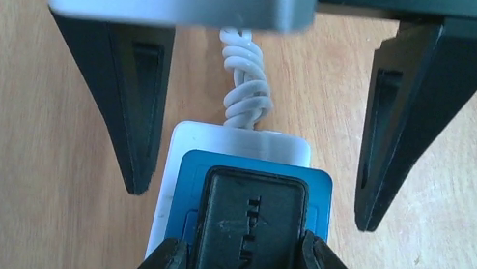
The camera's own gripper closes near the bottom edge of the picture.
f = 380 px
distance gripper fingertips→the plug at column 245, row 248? 0.3 inches
